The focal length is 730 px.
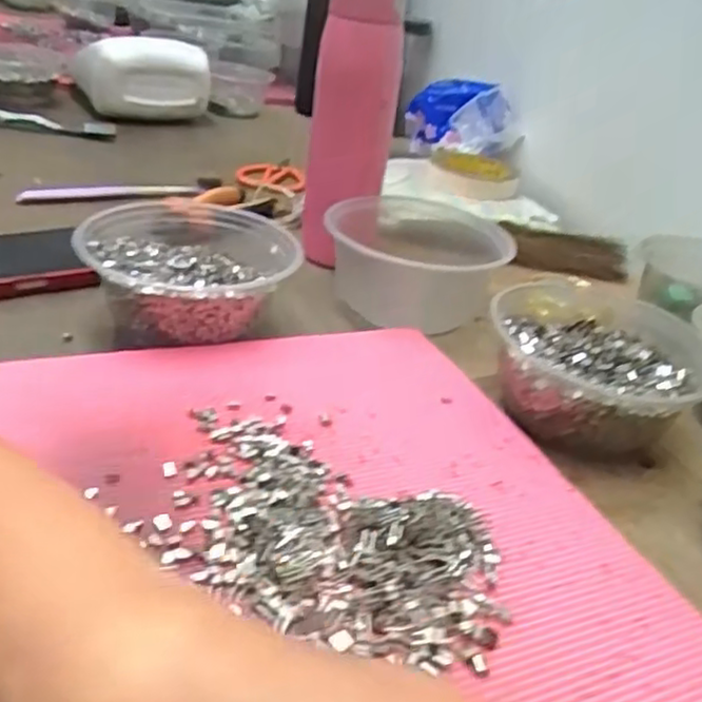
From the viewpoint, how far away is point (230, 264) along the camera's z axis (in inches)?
19.89

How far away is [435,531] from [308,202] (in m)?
0.41

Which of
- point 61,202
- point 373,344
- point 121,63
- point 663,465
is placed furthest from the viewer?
point 121,63

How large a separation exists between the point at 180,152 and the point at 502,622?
73.5 centimetres

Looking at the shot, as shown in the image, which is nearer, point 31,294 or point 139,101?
point 31,294

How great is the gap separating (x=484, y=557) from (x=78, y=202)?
0.49 metres

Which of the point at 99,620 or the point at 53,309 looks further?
the point at 53,309

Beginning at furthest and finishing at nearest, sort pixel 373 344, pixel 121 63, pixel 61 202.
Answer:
pixel 121 63 → pixel 61 202 → pixel 373 344

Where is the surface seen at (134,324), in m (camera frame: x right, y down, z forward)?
(-0.130, -0.016, 0.442)

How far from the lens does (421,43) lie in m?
1.02

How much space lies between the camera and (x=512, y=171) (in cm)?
78.8

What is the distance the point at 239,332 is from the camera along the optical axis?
1.489 feet

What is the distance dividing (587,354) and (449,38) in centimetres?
67.2

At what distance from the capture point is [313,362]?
0.45 metres

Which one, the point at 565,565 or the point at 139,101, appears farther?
the point at 139,101

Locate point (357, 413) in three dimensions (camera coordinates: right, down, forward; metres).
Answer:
(0.004, 0.035, 0.406)

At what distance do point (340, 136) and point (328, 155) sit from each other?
0.085 feet

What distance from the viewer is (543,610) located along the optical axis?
30.5 cm

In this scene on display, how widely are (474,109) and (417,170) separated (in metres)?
0.12

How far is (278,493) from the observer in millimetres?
331

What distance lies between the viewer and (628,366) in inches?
18.36

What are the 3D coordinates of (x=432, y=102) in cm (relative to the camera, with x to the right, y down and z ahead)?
(9.7, -29.5, 87.2)

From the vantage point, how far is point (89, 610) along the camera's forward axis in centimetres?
14.0
